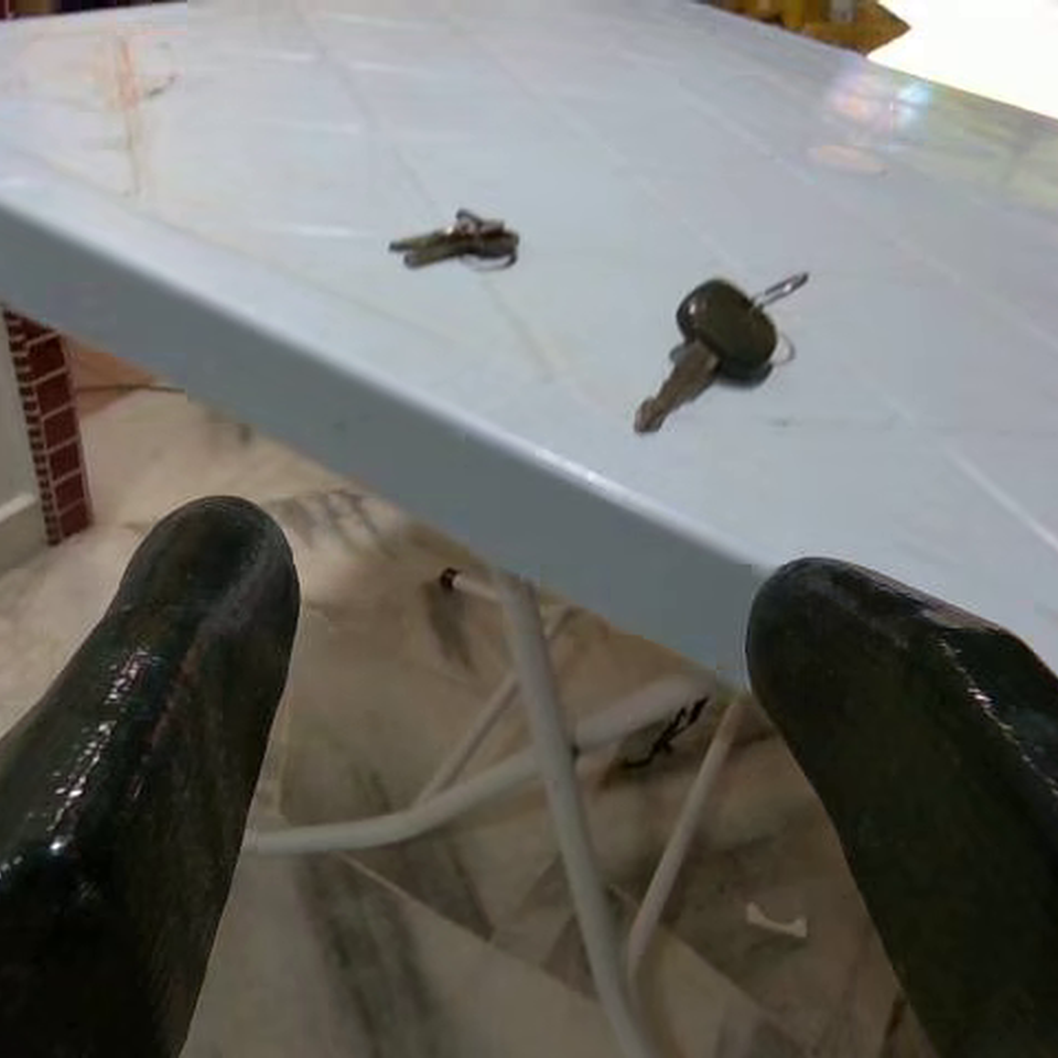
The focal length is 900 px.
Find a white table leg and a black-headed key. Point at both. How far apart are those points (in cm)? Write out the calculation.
White table leg: at (554, 750), depth ≈ 60.7 cm
Black-headed key: at (726, 329), depth ≈ 28.6 cm
Gap in the image plane ≈ 21.4 cm
Depth gap = 60.7 − 28.6 = 32.1 cm
Distance = √(gap in the image plane² + depth gap²) = √(21.4² + 32.1²) = 38.6 cm
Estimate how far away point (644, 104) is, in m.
0.525
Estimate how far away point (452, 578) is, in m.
1.215
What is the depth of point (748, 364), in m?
0.283
